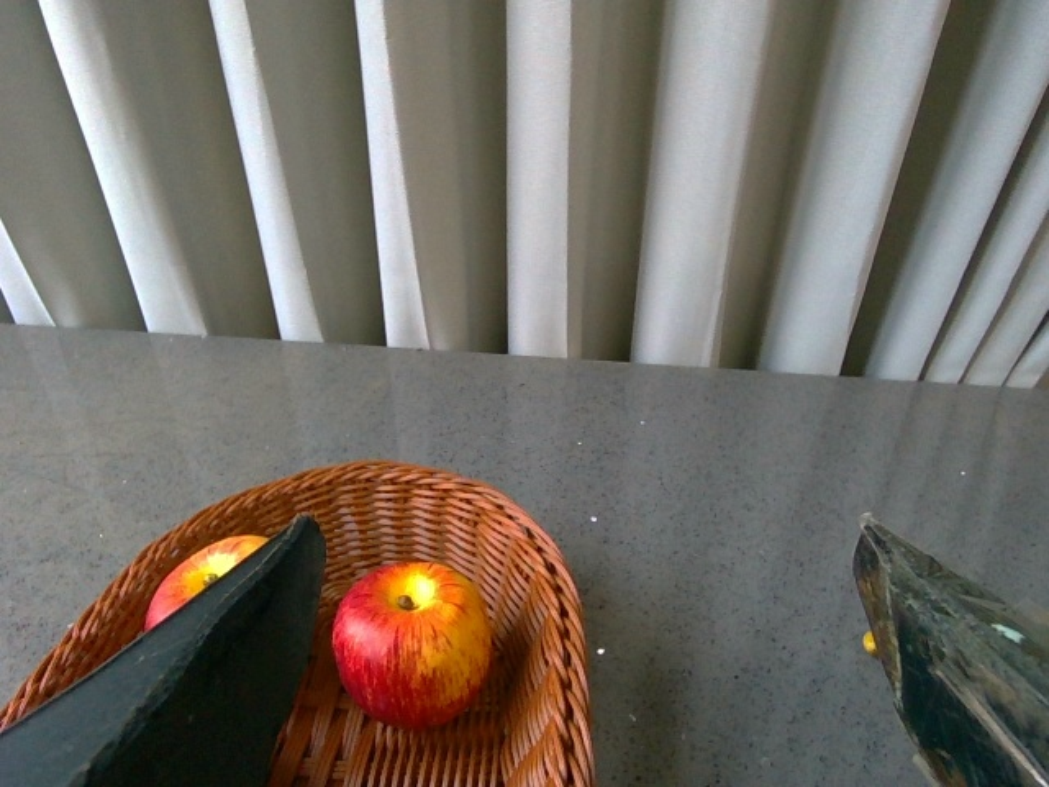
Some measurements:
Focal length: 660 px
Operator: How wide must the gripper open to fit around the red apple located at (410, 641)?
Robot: Approximately 74 mm.
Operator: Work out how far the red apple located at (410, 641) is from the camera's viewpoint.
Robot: Approximately 281 mm.
